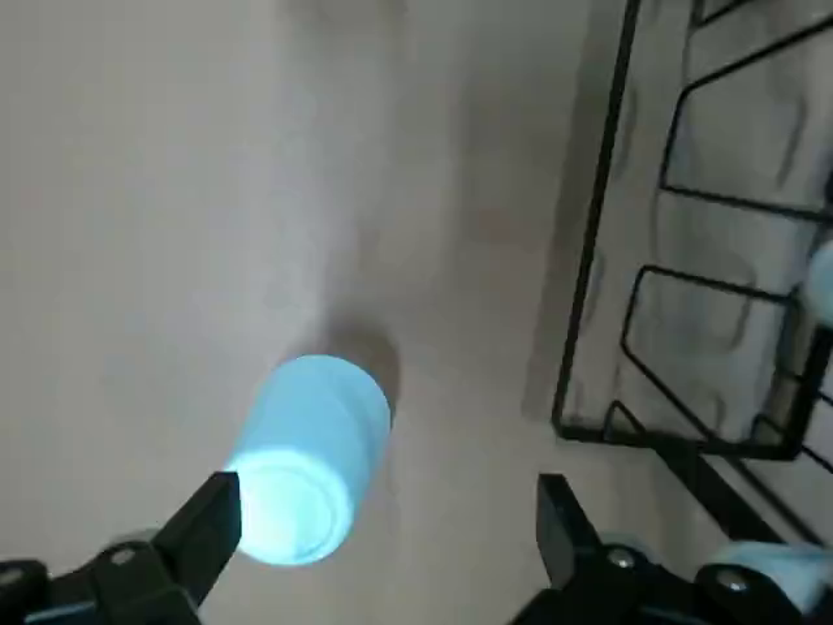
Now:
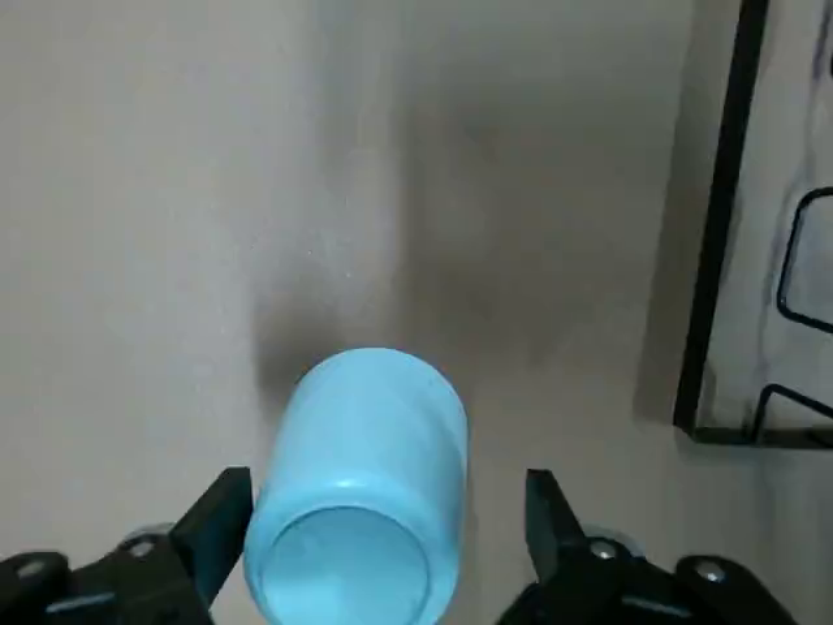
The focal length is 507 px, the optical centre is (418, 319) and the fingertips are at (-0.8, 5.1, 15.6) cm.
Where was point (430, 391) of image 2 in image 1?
[359, 389]
